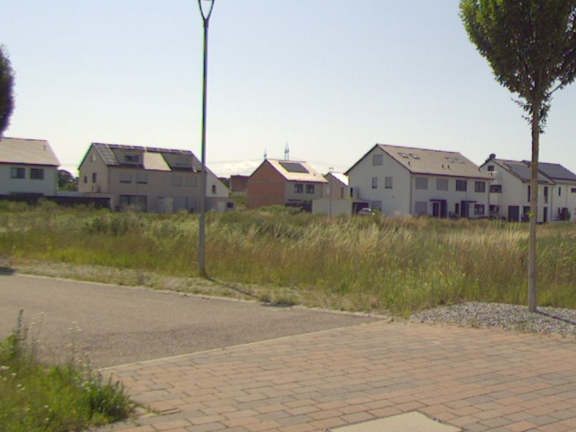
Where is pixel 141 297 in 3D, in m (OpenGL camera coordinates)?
(-2.16, -1.19, -11.70)

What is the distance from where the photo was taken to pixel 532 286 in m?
11.1

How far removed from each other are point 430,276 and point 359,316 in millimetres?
2285

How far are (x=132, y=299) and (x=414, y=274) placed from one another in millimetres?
4381

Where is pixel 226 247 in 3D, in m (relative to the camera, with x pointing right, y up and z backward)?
(-1.25, -0.66, -16.27)

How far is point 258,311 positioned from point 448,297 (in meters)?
2.95

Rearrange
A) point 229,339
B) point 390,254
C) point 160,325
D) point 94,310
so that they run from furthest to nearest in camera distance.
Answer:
point 390,254
point 94,310
point 160,325
point 229,339

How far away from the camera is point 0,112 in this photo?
19.8 m

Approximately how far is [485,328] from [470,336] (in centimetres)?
65

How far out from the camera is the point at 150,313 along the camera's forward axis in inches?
380

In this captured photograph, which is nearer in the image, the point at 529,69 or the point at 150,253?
the point at 529,69

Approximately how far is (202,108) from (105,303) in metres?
5.74

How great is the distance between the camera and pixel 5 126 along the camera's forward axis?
20.2 meters

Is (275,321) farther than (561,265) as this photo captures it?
No

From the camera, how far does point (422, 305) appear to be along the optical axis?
1037cm

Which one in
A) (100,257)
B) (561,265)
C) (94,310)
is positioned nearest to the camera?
(94,310)

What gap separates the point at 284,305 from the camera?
10950 millimetres

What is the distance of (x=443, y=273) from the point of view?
40.2 feet

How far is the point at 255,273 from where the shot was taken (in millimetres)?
14519

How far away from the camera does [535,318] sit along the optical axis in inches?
350

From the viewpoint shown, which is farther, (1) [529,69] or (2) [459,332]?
(1) [529,69]

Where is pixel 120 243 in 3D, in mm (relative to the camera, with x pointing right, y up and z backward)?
(-3885, -625, -18585)

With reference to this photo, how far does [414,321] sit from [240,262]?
666 centimetres
